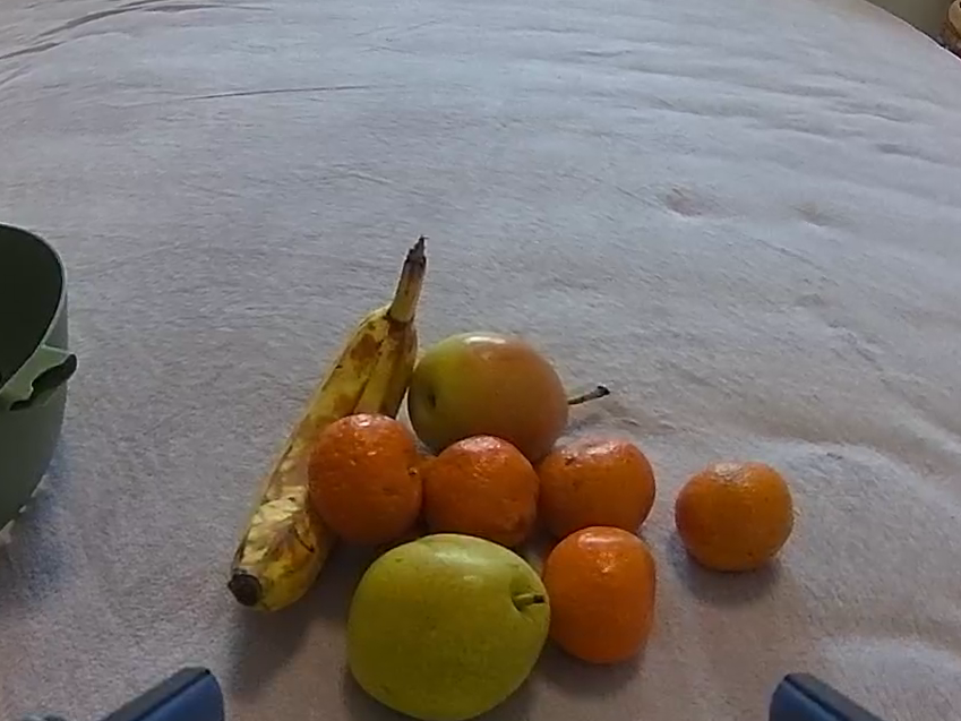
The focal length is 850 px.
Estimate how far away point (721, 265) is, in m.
0.51
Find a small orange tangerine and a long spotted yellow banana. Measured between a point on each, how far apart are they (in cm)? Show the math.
Small orange tangerine: pixel (600, 593), depth ≈ 28.5 cm
Long spotted yellow banana: pixel (288, 517), depth ≈ 29.5 cm
Offset across the image ≈ 11.2 cm
Depth offset = 29.5 − 28.5 = 1.0 cm
Straight-line distance = √(offset across the image² + depth offset²) = √(11.2² + 1.0²) = 11.2 cm
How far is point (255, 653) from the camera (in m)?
0.29
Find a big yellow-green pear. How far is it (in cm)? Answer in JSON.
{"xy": [447, 627], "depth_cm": 25.7}
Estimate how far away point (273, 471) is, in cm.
32.2
